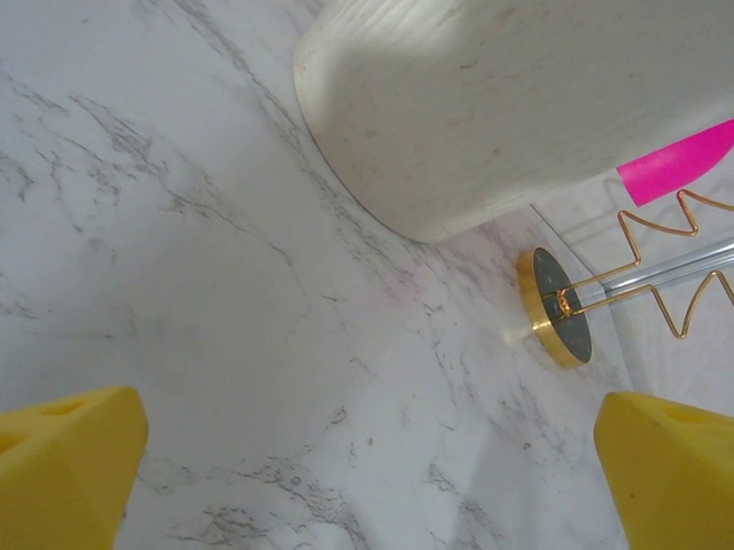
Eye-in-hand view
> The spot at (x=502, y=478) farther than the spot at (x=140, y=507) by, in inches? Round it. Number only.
7
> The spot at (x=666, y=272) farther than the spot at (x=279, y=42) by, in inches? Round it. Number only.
18
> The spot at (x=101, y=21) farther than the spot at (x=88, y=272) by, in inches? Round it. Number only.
2
